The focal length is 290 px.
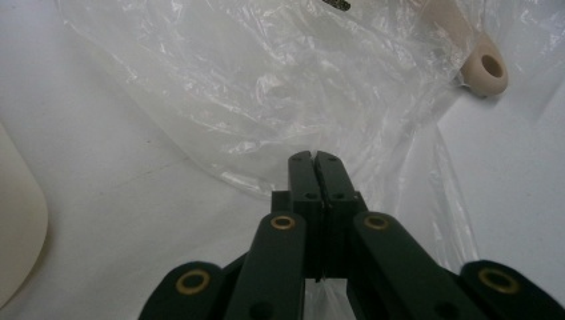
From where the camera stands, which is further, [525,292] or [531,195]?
[531,195]

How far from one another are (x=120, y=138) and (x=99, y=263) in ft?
0.180

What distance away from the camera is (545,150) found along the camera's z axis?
120mm

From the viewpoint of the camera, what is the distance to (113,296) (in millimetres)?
93

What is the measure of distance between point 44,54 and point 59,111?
0.046 meters

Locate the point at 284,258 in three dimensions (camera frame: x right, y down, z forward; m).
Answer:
(0.000, 0.021, 0.061)

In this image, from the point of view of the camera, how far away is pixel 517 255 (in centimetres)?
9.9

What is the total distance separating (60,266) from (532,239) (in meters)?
0.164

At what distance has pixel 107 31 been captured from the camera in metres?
0.163

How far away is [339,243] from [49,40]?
18.7 centimetres

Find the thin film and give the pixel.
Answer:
[267, 87]

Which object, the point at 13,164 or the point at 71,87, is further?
the point at 71,87

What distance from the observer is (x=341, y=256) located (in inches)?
3.13

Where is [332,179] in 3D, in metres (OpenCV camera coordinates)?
(0.016, 0.006, 0.091)

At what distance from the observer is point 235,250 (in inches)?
3.34

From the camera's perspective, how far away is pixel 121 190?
114mm

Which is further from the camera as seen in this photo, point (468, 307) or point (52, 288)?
point (52, 288)

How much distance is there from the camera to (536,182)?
112 mm
